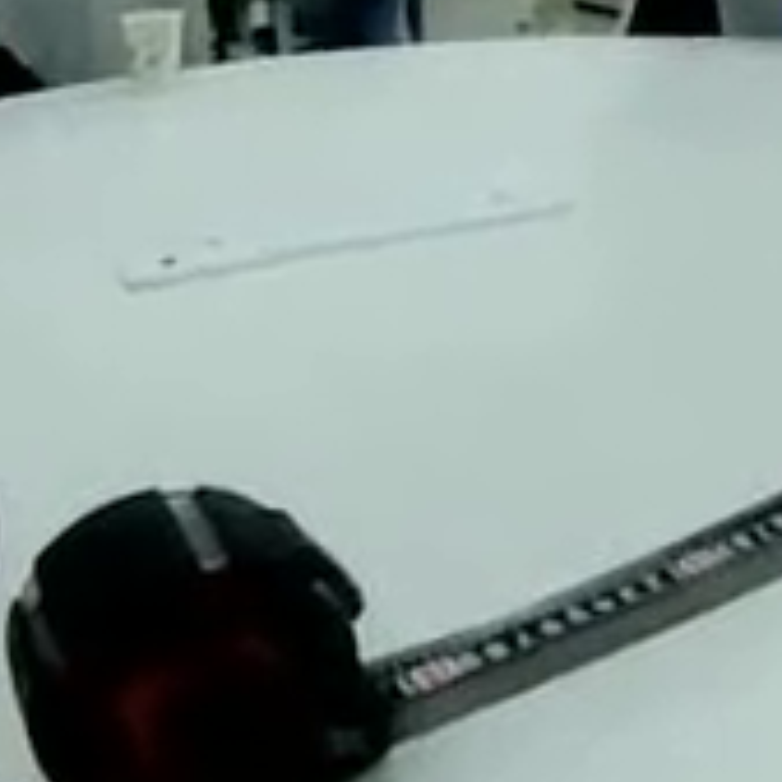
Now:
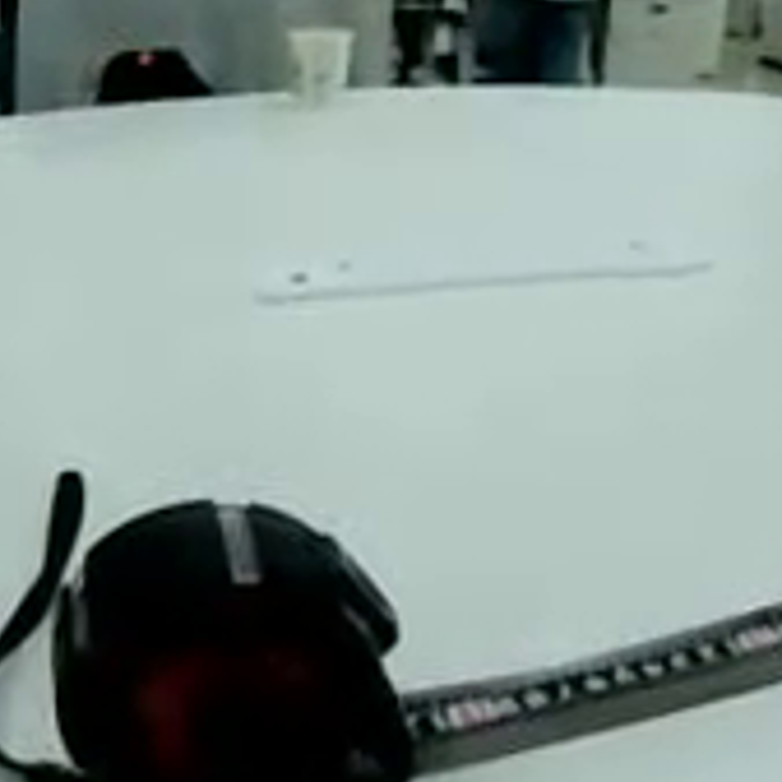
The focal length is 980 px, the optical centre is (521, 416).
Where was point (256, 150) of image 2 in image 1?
[104, 138]
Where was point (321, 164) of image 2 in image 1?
[167, 145]
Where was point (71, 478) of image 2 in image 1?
out of view
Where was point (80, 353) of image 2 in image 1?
out of view
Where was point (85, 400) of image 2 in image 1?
out of view
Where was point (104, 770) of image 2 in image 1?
out of view
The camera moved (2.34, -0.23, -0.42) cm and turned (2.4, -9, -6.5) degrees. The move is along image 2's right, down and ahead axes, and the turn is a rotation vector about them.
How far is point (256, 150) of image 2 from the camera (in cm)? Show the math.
In image 1: (104, 138)
Lens distortion: too large to triangulate
Depth by eye ≈ 85.1 cm
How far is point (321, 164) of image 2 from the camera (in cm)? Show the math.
In image 1: (167, 145)
Lens distortion: too large to triangulate
Depth by eye ≈ 81.0 cm
